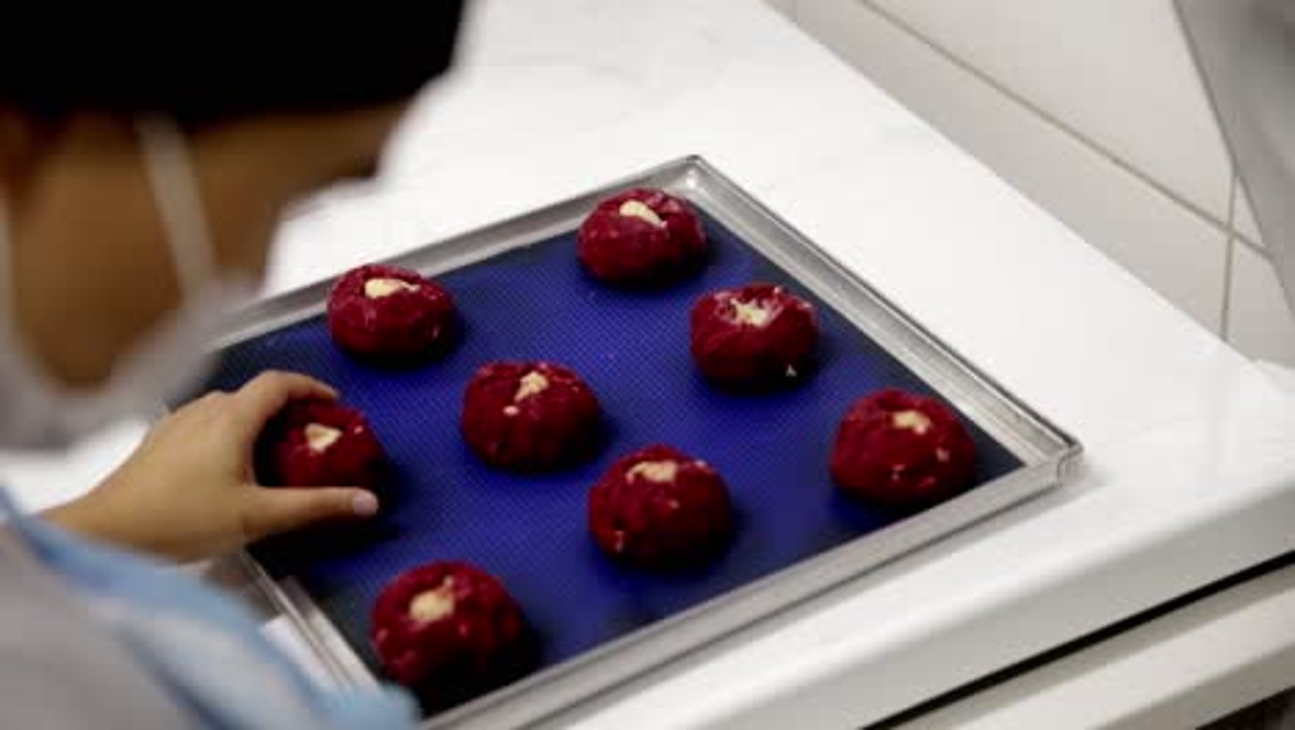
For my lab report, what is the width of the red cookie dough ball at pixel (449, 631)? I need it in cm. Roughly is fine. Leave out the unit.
7
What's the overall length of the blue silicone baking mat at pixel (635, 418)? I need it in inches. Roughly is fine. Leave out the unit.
15
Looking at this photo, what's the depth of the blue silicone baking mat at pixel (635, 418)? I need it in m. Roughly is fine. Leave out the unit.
1.47
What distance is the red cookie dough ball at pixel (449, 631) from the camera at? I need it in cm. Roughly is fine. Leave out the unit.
132
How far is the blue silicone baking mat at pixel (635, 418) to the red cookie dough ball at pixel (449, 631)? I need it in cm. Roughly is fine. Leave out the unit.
20
